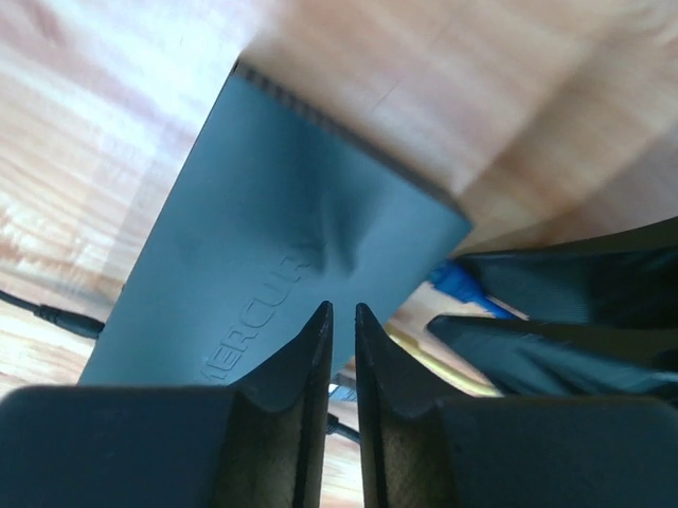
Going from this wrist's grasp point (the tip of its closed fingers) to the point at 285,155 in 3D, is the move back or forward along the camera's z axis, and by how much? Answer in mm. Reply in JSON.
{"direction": "back", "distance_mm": 18}

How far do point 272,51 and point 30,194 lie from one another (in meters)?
0.106

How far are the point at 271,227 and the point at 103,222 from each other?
0.074m

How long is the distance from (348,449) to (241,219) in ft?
0.666

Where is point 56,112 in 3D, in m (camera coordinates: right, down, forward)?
(-0.098, -0.049, 0.139)

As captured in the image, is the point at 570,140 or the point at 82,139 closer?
the point at 82,139

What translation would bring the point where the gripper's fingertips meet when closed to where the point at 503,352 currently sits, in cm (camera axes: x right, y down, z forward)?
(6.0, 1.5, 0.4)

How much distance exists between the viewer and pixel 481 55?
0.143m

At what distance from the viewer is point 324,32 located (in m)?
0.134

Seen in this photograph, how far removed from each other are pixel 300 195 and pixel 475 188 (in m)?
0.078

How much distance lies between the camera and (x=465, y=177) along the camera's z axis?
170 mm

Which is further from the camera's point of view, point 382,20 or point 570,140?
point 570,140

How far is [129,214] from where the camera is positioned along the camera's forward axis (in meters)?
0.163

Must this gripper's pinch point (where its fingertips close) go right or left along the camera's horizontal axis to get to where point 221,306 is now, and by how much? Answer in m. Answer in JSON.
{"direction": "left", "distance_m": 0.046}

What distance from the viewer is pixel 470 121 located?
0.156 meters

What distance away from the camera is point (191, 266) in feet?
0.483

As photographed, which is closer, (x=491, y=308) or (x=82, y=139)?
(x=82, y=139)

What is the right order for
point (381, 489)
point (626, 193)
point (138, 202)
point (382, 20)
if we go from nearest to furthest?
point (381, 489), point (382, 20), point (138, 202), point (626, 193)

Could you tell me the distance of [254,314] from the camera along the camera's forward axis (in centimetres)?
16.3

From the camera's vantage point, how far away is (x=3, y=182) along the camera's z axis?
0.150 metres

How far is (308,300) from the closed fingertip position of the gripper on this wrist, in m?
0.020

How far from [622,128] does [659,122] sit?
15mm

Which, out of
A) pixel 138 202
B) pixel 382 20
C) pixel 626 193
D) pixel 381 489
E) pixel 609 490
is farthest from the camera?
pixel 626 193

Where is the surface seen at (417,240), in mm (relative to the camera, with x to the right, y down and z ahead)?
(27, -6, 155)

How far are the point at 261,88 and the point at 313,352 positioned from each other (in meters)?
0.078

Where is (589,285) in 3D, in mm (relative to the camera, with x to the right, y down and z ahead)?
(99, 11, 167)

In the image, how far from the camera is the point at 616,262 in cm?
15.7
